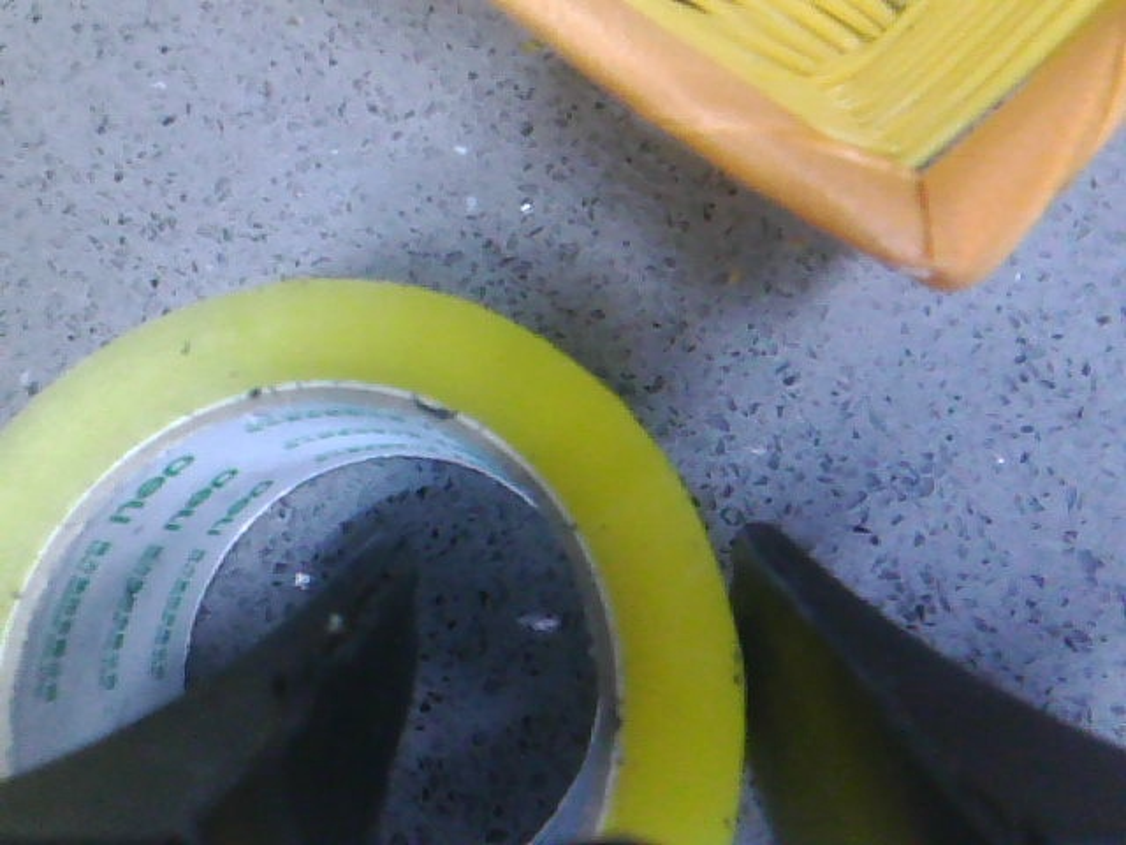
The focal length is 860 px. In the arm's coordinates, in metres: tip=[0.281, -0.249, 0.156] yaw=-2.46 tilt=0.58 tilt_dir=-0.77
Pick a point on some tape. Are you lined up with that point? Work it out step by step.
Tape: at (138, 465)
Spot straight below the gripper: (571, 620)
Offset right in the picture ≈ -0.055 m
Offset up in the picture ≈ 0.020 m
Picture right, in the arm's axes = (cos(yaw), sin(yaw)) = (cos(-2.46), sin(-2.46)) = (-0.777, -0.630)
Picture up, in the arm's axes = (-sin(yaw), cos(yaw)) = (0.630, -0.777)
Move = offset right × picture right + offset up × picture up = -0.055 × (-0.777, -0.630) + 0.020 × (0.630, -0.777) = (0.055, 0.019) m
New position = tip + move = (0.281, -0.249) + (0.055, 0.019) = (0.336, -0.230) m
Length of the move = √(0.055² + 0.019²) = 0.058 m
Lined up (within 0.02 m)? 0.058 ≥ 0.02, so no
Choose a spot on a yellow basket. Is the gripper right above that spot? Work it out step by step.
Yellow basket: at (921, 127)
Spot straight below the gripper: (571, 620)
Offset right in the picture ≈ 0.047 m
Offset up in the picture ≈ 0.065 m
Picture right, in the arm's axes = (cos(yaw), sin(yaw)) = (cos(-2.46), sin(-2.46)) = (-0.777, -0.630)
Picture up, in the arm's axes = (-sin(yaw), cos(yaw)) = (0.630, -0.777)
Move = offset right × picture right + offset up × picture up = 0.047 × (-0.777, -0.630) + 0.065 × (0.630, -0.777) = (0.004, -0.080) m
New position = tip + move = (0.281, -0.249) + (0.004, -0.080) = (0.285, -0.329) m
Length of the move = √(0.004² + (-0.080)²) = 0.080 m
Lined up (within 0.02 m)? 0.080 ≥ 0.02, so no
